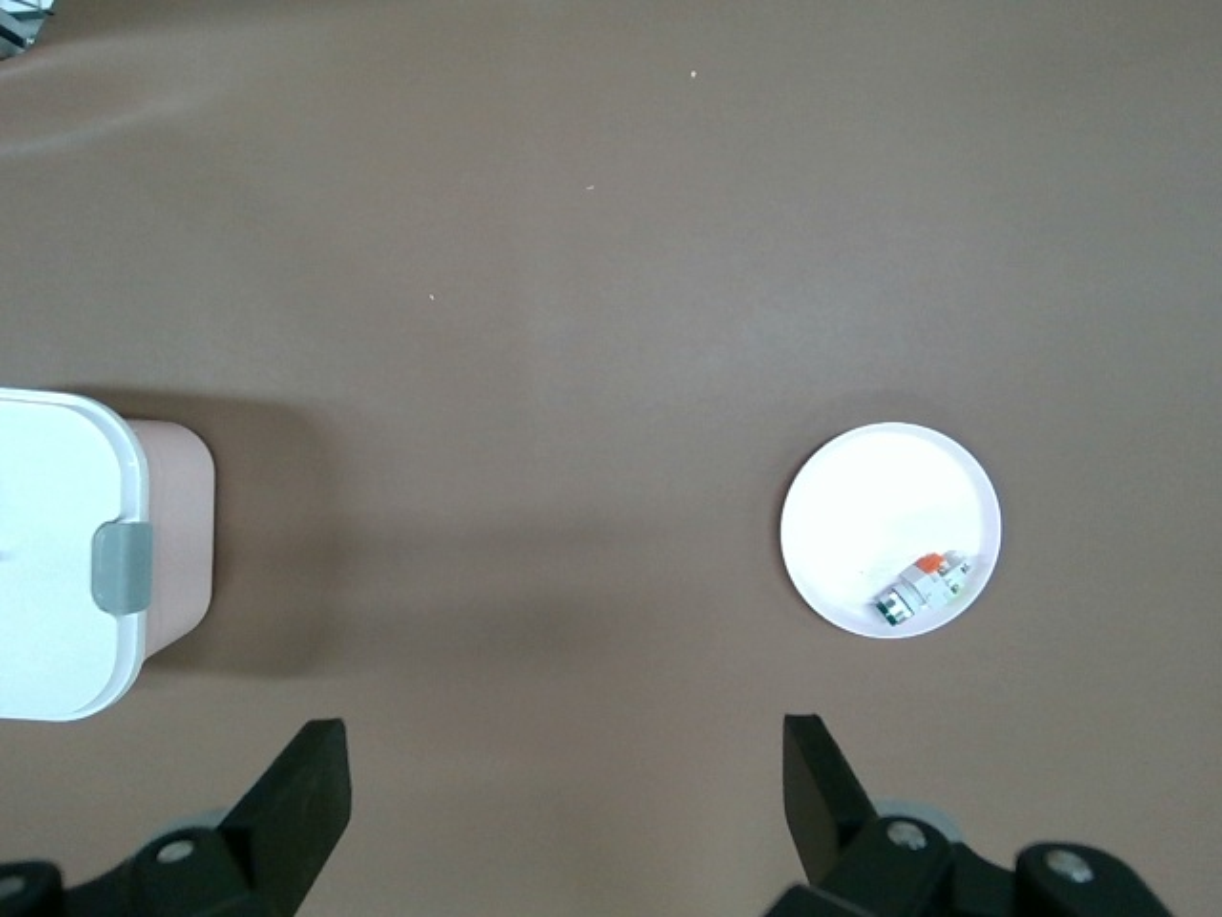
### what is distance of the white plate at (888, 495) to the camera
The depth is 25.0in.

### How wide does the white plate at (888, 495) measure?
Somewhere near 7.3in.

